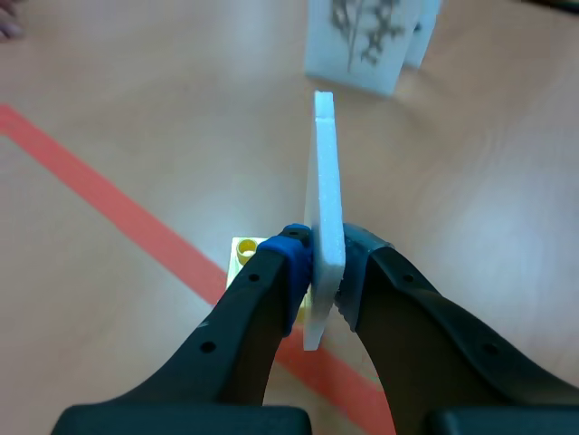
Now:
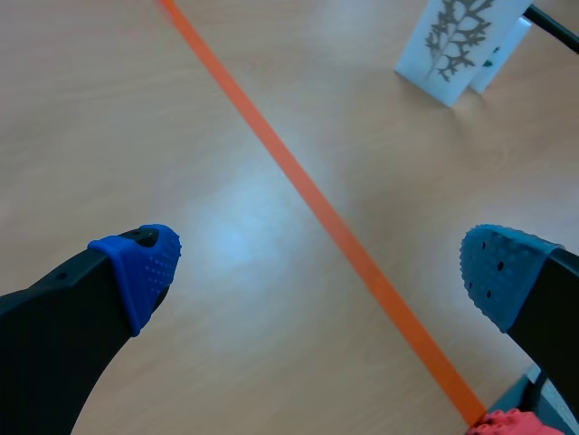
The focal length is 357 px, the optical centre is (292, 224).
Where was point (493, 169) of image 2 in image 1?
[481, 156]
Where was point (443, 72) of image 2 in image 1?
[367, 53]
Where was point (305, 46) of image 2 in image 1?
[177, 81]
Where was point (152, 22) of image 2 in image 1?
out of view
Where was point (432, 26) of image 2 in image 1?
[332, 0]
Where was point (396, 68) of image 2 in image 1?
[306, 70]
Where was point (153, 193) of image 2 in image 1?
out of view
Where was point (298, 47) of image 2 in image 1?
[168, 84]
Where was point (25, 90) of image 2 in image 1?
out of view
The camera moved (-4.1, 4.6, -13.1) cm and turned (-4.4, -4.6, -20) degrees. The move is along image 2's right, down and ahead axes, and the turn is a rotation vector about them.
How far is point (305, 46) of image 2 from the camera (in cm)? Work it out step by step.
In image 1: (177, 81)
Lens distortion: small
With the camera's turn undone = (177, 81) rotated by (4.4, 4.6, 20) degrees = (265, 24)
Parallax in x = 265 − 305 = -40 px
Pixels from centre = 265 − 292 = -27 px
Depth = (focal length × move right − pixels from centre × move ahead) / parallax = (357 × (-4.1) − (-27) × (-13.1)) / (-40) = (-1463.7 − 353.7) / (-40) = -1817.4 / (-40) = 45.4 cm
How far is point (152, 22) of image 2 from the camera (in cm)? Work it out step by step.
In image 1: out of view, so can't triangulate
Estimated depth ≈ 41.0 cm
